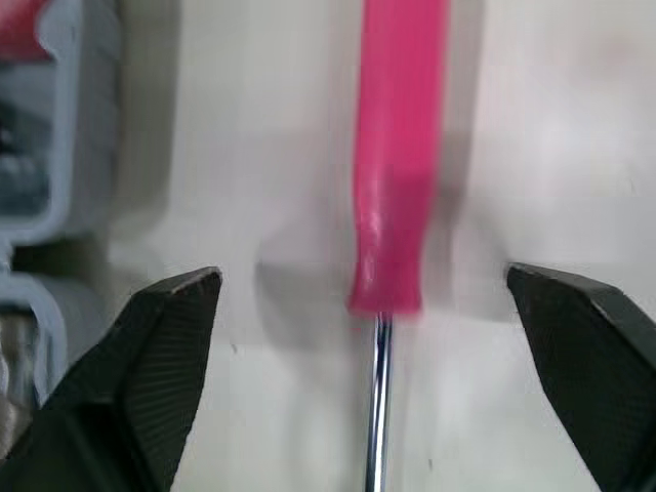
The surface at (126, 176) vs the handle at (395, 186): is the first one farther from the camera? Yes.
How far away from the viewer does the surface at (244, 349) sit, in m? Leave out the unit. 0.111
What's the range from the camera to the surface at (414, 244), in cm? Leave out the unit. 9.4
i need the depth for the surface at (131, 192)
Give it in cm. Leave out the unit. 11.5
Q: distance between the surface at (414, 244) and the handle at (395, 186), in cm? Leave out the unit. 1.4
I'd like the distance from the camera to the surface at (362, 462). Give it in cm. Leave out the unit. 10.7
